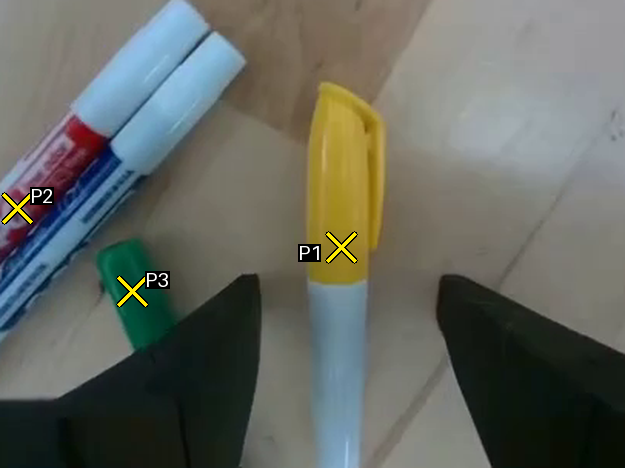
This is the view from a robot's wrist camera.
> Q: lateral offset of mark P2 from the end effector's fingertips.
Left by 6.6 centimetres.
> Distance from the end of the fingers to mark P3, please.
4.6 centimetres.
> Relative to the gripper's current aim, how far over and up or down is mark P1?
Left by 0.4 centimetres, up by 1.6 centimetres.
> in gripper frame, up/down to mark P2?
Up by 2.1 centimetres.
